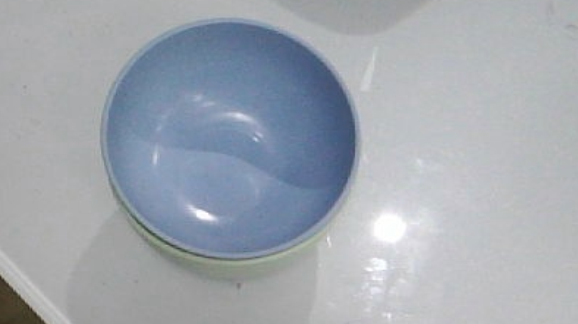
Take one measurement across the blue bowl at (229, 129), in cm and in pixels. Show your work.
Physical size: about 13.1 cm
Edge pixels: (103, 139), (355, 139)
Apparent size = 355 - 103 = 252 px
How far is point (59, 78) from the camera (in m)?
0.489
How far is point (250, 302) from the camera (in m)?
0.408
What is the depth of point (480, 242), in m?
0.423
